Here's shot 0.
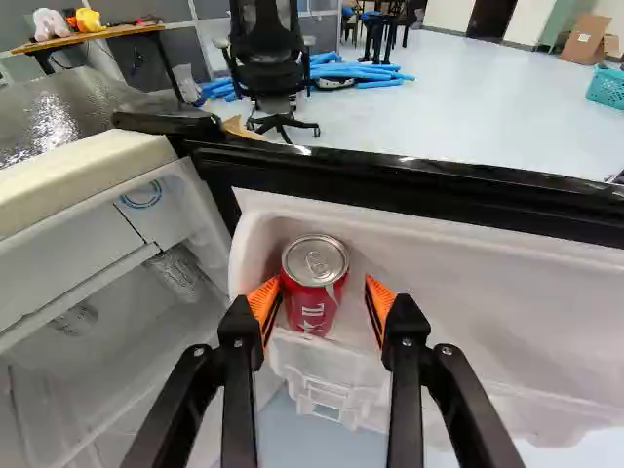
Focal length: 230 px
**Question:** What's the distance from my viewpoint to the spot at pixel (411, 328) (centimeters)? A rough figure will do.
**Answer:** 13

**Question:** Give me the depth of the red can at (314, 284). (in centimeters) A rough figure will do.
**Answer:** 17

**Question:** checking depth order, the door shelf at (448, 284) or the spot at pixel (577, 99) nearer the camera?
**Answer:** door shelf at (448, 284)

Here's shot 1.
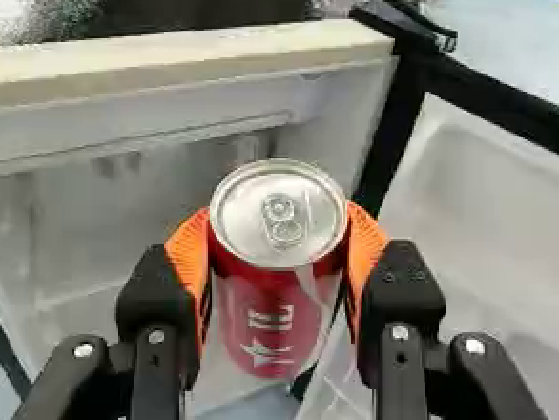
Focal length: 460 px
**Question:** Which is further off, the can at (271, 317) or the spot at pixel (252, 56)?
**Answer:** spot at pixel (252, 56)

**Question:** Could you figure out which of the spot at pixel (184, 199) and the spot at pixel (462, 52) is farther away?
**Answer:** spot at pixel (462, 52)

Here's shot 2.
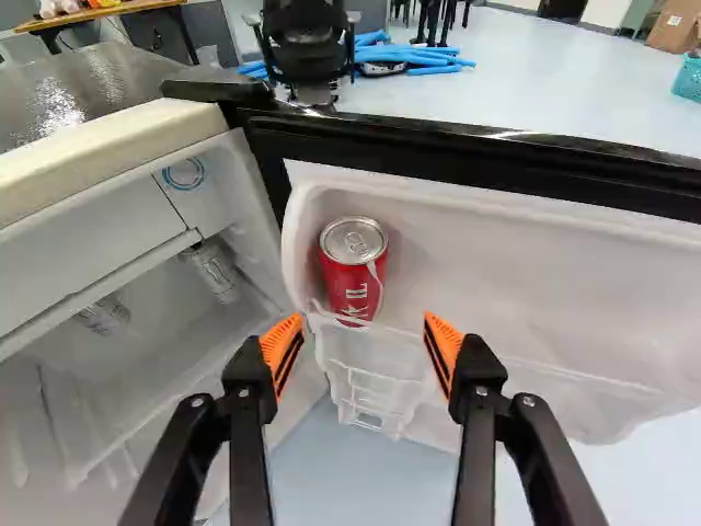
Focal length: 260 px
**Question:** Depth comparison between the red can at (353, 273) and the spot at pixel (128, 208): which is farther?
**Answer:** spot at pixel (128, 208)

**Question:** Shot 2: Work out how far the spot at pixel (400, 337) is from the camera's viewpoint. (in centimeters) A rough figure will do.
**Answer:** 26

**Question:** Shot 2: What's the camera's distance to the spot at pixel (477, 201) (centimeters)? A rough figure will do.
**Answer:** 18

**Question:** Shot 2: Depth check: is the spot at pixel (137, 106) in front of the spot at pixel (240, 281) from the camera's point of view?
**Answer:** Yes

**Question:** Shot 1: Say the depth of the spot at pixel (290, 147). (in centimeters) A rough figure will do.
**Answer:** 70

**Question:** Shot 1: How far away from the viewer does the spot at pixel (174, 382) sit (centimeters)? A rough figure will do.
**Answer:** 12

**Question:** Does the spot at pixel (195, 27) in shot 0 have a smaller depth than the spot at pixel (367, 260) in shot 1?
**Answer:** No

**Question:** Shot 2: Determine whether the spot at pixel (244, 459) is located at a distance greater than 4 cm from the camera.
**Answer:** Yes

